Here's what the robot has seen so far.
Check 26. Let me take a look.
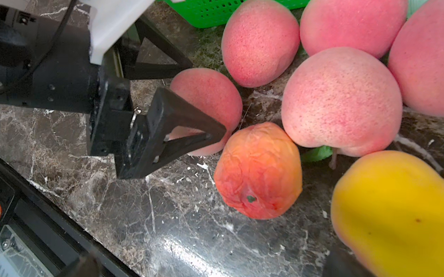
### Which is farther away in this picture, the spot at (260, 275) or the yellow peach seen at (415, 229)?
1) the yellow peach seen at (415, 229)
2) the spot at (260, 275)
2

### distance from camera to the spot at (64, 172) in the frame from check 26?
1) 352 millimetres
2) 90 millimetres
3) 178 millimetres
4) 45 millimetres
1

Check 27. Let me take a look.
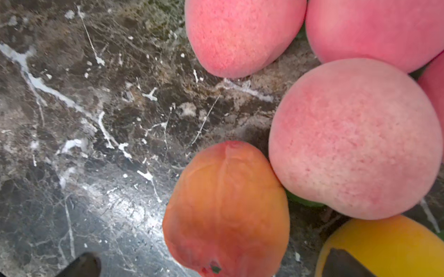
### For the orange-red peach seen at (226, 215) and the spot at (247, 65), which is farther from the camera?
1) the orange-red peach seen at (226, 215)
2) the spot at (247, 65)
2

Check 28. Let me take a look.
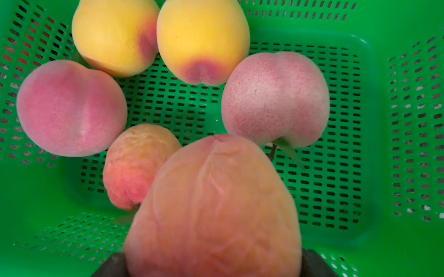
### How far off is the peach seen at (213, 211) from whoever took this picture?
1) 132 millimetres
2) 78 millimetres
2

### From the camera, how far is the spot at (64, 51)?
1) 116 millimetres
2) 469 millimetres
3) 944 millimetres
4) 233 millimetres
4

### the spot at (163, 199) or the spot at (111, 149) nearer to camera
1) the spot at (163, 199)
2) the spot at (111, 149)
1

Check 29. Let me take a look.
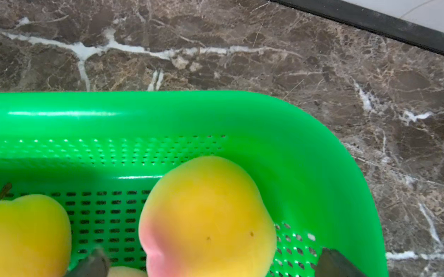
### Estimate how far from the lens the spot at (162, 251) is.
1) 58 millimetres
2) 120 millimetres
2

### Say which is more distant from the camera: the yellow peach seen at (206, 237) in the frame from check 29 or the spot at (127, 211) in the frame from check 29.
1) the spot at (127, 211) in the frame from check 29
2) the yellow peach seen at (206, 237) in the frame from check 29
1

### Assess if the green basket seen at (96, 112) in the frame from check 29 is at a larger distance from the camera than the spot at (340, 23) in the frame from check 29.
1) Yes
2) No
2

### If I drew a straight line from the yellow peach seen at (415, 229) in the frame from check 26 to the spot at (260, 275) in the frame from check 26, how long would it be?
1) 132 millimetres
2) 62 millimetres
1

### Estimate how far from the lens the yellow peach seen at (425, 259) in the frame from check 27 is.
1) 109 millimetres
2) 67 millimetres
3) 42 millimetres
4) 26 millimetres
1

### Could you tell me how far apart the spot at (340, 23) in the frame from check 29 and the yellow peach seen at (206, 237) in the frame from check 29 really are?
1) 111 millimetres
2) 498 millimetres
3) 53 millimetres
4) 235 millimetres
4

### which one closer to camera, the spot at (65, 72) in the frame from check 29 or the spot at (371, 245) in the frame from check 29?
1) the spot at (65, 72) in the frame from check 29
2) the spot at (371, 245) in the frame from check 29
2

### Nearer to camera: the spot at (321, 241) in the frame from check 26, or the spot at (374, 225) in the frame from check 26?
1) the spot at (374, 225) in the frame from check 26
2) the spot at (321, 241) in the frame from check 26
1

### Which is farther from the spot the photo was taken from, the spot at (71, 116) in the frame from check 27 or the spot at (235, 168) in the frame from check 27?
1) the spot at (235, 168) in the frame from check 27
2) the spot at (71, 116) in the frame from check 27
2

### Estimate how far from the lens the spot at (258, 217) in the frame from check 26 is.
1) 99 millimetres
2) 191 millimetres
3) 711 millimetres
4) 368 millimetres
2

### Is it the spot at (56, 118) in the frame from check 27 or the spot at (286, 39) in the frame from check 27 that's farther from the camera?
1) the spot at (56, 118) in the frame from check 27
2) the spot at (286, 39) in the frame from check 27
1

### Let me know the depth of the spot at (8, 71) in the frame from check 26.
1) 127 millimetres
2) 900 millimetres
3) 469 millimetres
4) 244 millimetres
1

